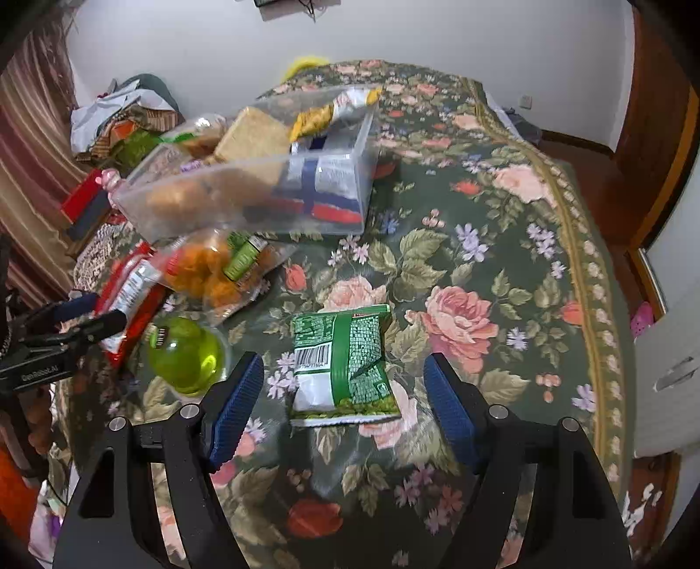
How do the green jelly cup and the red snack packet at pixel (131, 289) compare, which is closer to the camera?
the green jelly cup
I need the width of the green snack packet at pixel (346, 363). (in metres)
~0.047 metres
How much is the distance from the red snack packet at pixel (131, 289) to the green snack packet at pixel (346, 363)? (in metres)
~0.193 metres
